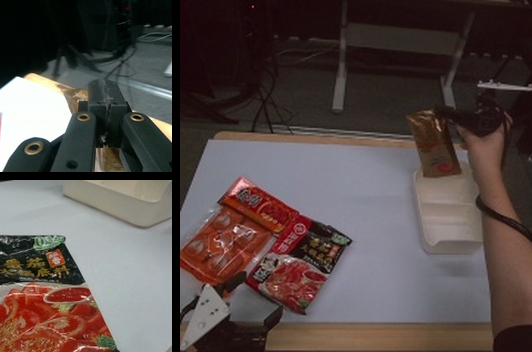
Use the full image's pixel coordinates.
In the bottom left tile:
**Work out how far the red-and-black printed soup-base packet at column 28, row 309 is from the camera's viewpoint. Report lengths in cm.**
19.0 cm.

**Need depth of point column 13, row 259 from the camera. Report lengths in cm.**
27.6 cm.

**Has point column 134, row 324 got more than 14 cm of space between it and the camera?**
Yes.

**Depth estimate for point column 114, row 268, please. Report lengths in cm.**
32.8 cm.

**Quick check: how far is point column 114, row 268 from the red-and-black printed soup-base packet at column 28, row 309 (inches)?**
6.5 in.

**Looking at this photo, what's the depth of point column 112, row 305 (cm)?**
26.7 cm.

